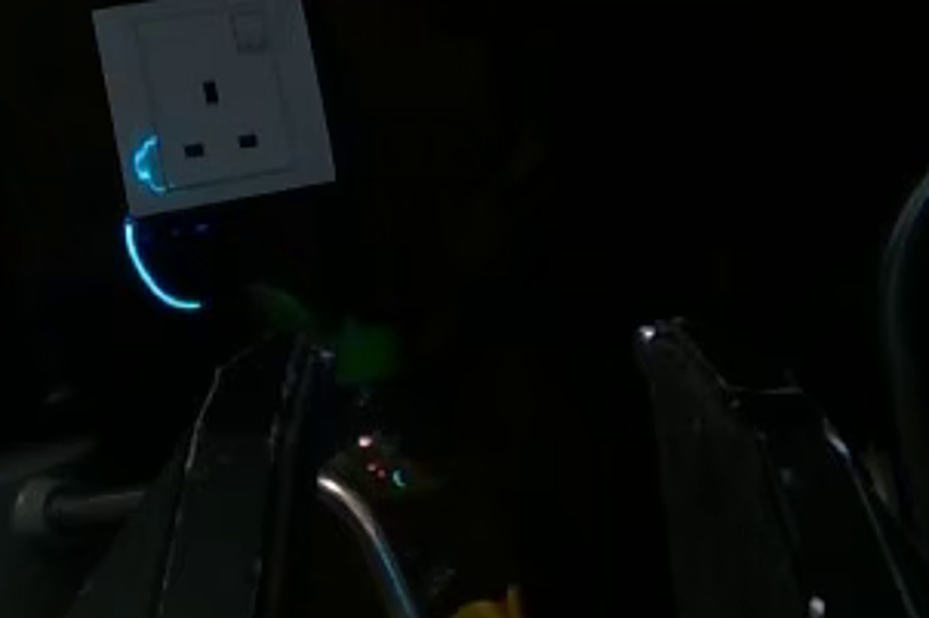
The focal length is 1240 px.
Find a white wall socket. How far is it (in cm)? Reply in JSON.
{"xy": [213, 81], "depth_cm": 49.9}
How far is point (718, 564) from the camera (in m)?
0.091
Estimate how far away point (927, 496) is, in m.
0.459
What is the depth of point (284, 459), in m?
0.085
